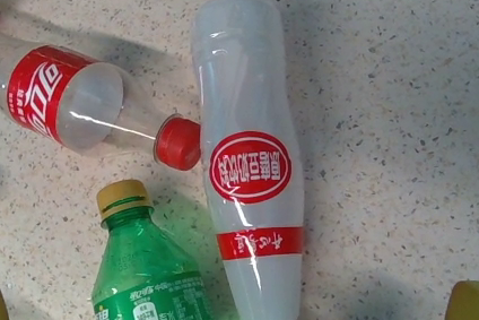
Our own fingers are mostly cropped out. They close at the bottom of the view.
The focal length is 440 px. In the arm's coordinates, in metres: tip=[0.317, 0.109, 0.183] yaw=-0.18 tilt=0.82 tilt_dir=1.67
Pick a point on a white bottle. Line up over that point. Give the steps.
White bottle: pixel (251, 206)
Spot straight below the gripper: (312, 292)
Error right in the picture ≈ -0.022 m
Error up in the picture ≈ 0.042 m
Picture right, in the arm's axes = (cos(yaw), sin(yaw)) = (cos(-0.18), sin(-0.18)) = (0.984, -0.179)
Picture up, in the arm's axes = (-sin(yaw), cos(yaw)) = (0.179, 0.984)
Move = error right × picture right + error up × picture up = -0.022 × (0.984, -0.179) + 0.042 × (0.179, 0.984) = (-0.014, 0.045) m
New position = tip + move = (0.317, 0.109) + (-0.014, 0.045) = (0.303, 0.154) m
Distance to move = √((-0.014)² + 0.045²) = 0.047 m
Lined up before the move (within 0.02 m)? 0.047 ≥ 0.02, so no
